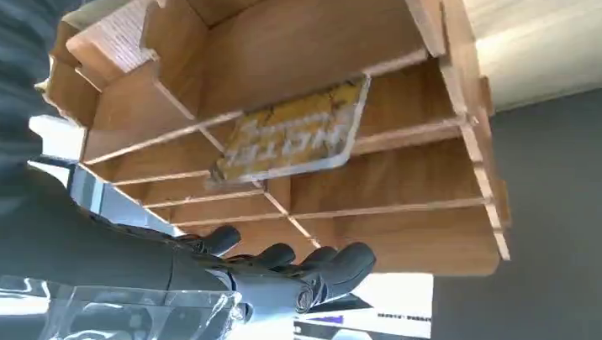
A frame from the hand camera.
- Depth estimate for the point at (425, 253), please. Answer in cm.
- About 21.1 centimeters.
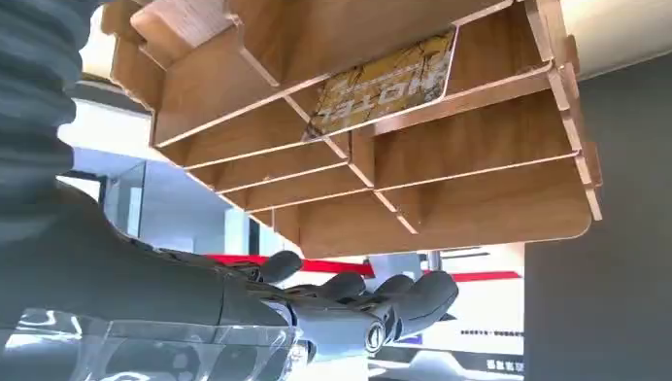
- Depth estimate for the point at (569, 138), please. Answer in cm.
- About 16.7 centimeters.
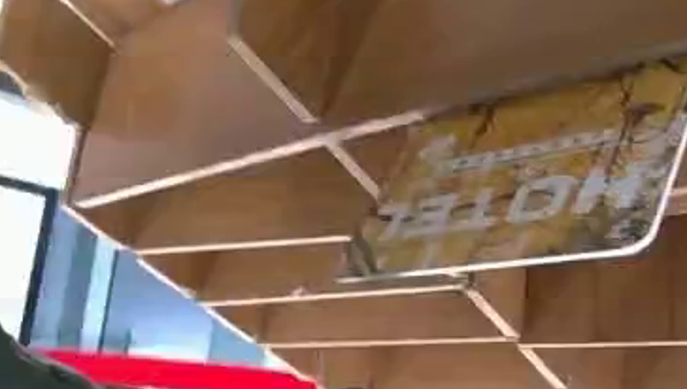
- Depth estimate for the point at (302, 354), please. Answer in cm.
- About 27.8 centimeters.
